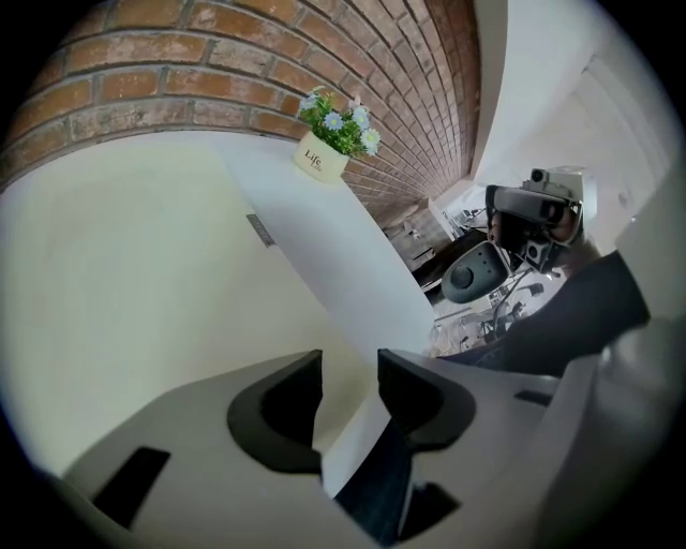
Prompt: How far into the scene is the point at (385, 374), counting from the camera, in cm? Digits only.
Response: 8.5

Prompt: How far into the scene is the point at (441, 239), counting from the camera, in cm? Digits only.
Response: 126.3

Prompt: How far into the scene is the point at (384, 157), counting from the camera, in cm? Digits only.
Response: 67.5

